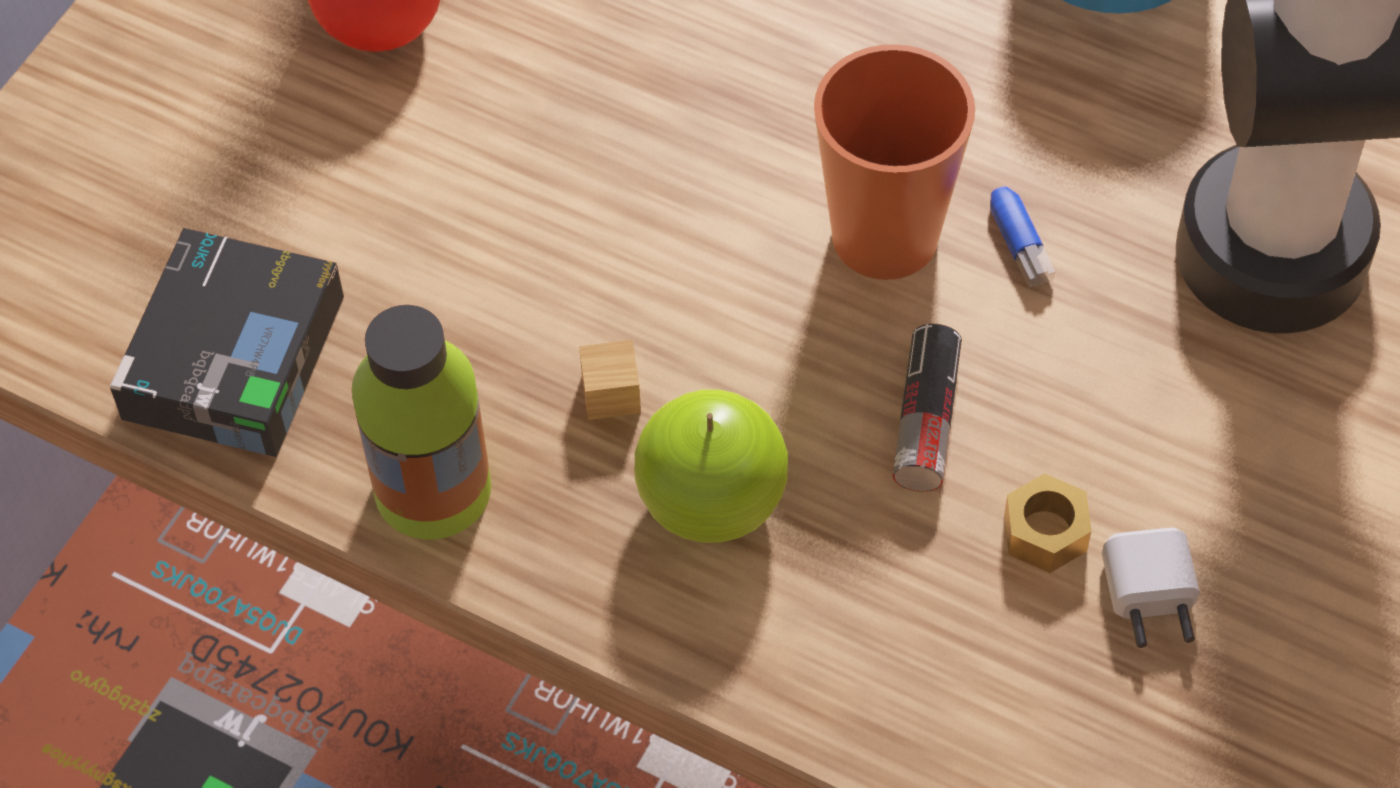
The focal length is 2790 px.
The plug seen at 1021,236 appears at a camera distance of 120 centimetres.
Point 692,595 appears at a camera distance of 112 centimetres.
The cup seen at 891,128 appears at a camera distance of 119 centimetres.
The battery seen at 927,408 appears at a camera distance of 114 centimetres.
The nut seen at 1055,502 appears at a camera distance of 113 centimetres.
